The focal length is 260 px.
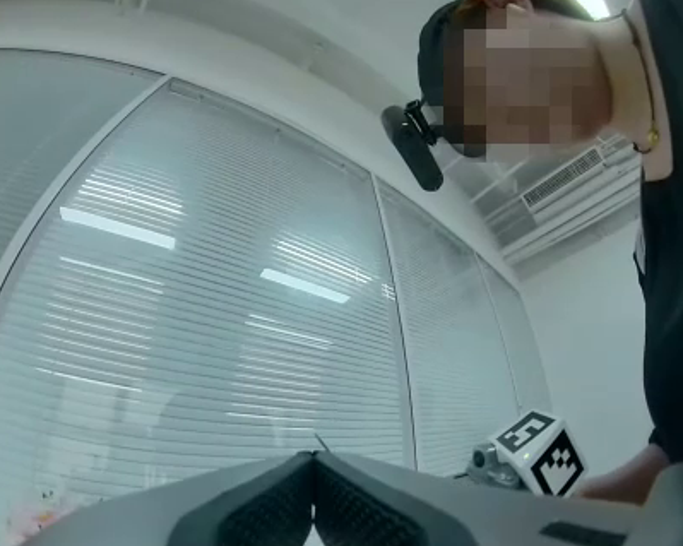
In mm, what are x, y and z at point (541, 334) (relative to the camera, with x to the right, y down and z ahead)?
(1786, 468, 1987)

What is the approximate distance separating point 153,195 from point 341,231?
59.5 cm

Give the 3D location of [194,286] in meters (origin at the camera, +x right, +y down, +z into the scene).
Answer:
(-0.321, 0.022, 0.512)

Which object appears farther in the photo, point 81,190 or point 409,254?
point 409,254

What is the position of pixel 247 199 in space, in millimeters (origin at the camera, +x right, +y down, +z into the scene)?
(-271, -224, 733)

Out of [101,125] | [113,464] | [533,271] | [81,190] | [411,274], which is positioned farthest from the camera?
[533,271]

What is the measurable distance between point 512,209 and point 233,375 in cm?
288.8

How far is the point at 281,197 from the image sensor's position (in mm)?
822

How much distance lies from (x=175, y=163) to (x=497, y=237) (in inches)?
108.12

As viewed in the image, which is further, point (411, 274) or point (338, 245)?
point (411, 274)

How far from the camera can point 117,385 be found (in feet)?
1.076

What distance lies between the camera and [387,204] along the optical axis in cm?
123.9

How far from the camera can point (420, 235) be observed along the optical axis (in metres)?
1.298

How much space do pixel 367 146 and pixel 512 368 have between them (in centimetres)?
153.0

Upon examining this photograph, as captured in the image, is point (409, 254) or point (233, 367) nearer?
point (233, 367)

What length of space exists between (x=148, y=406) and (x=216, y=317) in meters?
0.230

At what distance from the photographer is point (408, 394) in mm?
728

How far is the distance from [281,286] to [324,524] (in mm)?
602

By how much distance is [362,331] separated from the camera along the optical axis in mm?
746

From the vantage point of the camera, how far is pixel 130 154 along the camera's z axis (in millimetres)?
566

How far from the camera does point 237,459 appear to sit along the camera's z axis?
38.7 cm

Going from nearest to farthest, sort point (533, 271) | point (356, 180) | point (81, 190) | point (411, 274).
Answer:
point (81, 190) → point (411, 274) → point (356, 180) → point (533, 271)

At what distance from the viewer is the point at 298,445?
1.538ft
